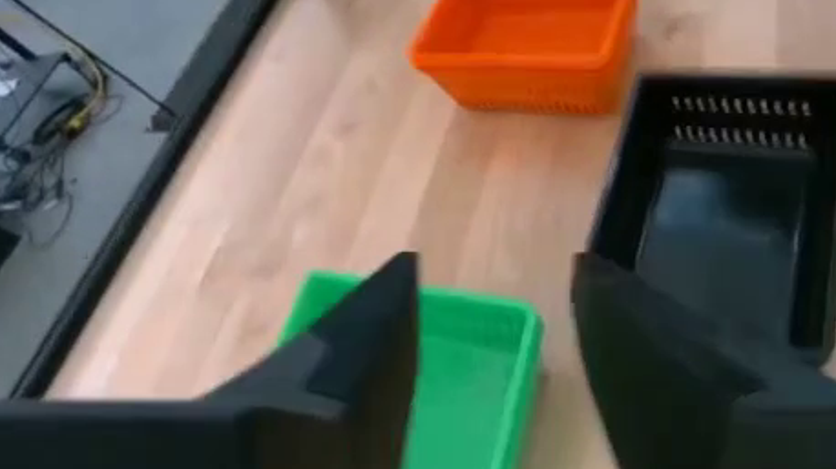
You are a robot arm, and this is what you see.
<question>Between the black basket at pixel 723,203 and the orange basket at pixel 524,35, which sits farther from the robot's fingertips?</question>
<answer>orange basket</answer>
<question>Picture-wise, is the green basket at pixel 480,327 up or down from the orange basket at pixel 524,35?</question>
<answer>down</answer>
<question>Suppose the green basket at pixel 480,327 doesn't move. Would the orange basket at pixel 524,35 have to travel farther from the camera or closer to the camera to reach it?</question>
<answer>closer</answer>
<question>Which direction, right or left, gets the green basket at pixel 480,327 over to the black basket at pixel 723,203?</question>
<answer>right</answer>
